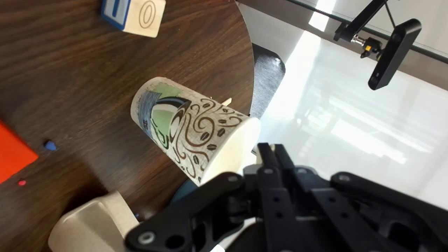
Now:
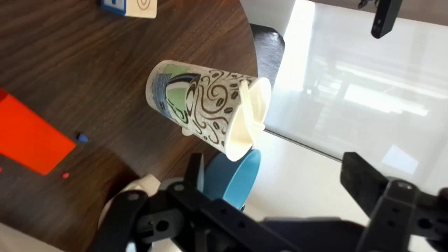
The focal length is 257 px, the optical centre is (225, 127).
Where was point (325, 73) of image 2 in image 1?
[317, 106]
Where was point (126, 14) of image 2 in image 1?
[124, 29]
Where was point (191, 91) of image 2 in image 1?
[177, 118]
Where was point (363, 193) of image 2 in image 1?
on the gripper
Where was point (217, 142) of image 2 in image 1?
[193, 176]
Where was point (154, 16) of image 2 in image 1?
[154, 35]
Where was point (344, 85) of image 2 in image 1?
[333, 120]
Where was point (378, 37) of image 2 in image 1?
[374, 89]
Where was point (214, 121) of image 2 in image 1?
[194, 155]
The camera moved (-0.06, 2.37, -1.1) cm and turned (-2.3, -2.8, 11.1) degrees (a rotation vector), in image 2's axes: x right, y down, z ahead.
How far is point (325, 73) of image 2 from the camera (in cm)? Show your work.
In image 1: (317, 106)
Lens distortion: small
Without the rotation = (317, 106) rotated by (2.3, 2.8, -11.1) degrees = (325, 76)
Parallax in y = 76 - 73 = 3 px, too small to triangulate
Depth by eye: about 169.0 cm
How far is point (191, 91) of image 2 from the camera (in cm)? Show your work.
In image 1: (177, 118)
Lens distortion: small
Without the rotation = (177, 118) rotated by (2.3, 2.8, -11.1) degrees = (188, 116)
Parallax in y = 116 - 91 = 25 px
Pixels from centre = 116 - 127 = -11 px
Depth = (focal length * move down - pixels from centre * move ahead) / parallax = (257 * 2.37 - (-11) * (-1.1)) / 25 = (609.09 - 12.1) / 25 = 596.99 / 25 = 23.9 cm
